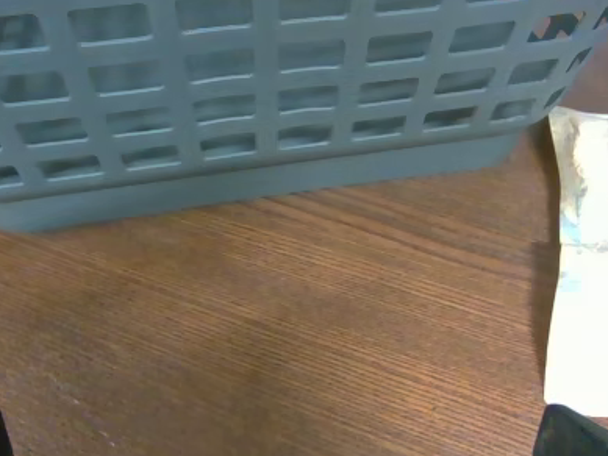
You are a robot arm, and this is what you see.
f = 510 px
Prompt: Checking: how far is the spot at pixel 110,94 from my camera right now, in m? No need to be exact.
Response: 0.20m

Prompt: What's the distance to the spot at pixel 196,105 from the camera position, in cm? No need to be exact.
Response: 22cm

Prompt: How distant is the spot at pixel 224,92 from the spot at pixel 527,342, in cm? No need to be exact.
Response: 18cm

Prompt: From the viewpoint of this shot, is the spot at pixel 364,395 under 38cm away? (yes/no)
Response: yes

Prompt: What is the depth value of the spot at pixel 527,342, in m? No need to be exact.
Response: 0.24m

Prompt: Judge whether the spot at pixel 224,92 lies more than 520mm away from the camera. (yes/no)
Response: no

